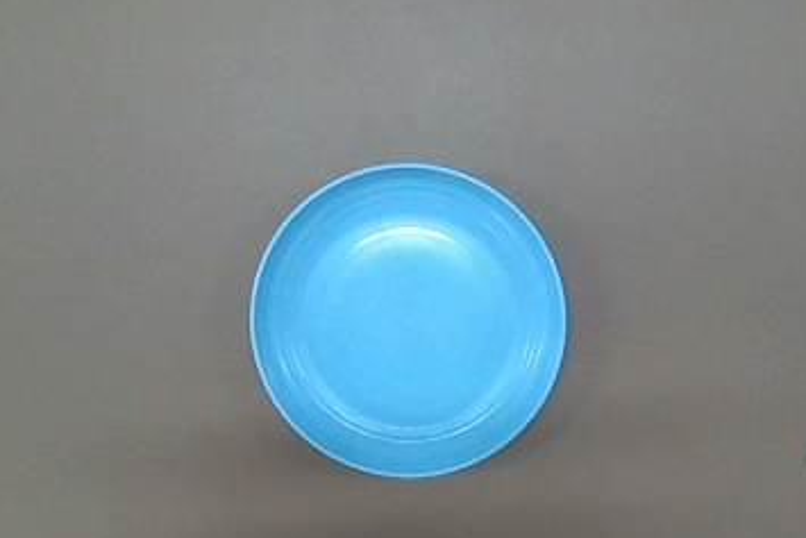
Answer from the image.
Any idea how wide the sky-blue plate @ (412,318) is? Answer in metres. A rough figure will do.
Approximately 0.20 m.

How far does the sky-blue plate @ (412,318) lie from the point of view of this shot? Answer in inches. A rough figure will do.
22 in from the camera.

